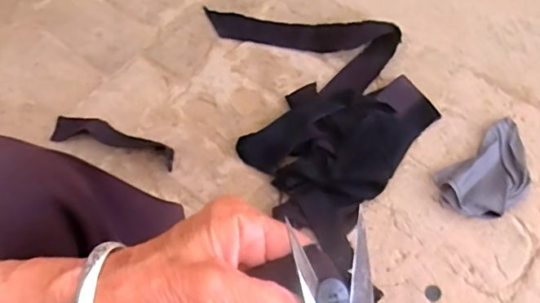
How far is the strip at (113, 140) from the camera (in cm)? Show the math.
Edge pixels: (55, 125), (174, 155)
Physical size: about 20.6 cm
Apparent size = sqrt((174 - 55)^2 + (155 - 125)^2) = 123 px
Focal length: about 520 px
Depth = focal length * physical size / apparent size = 520 * 20.6 / 123 = 87.1 cm
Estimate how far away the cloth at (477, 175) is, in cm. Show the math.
Edge pixels: (441, 195), (518, 129)
Physical size: about 15.6 cm
Apparent size = sqrt((518 - 441)^2 + (195 - 129)^2) = 101 px
Depth = focal length * physical size / apparent size = 520 * 15.6 / 101 = 80.3 cm
